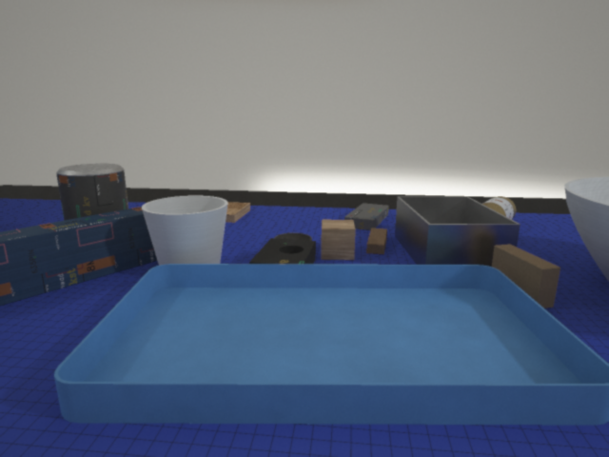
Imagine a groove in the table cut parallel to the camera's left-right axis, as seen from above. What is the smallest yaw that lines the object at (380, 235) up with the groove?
about 77°
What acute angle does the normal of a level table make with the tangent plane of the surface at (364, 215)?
about 88°
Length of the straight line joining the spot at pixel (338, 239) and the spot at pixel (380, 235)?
about 3 inches
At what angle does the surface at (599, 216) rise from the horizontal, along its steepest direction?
about 73°
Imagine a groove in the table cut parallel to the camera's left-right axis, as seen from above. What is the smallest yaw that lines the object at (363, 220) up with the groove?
about 67°
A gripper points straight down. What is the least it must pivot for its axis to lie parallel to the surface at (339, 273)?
about 0°
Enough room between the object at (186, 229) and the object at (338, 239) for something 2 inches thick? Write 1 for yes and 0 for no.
1
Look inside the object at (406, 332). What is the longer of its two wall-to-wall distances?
about 13 inches
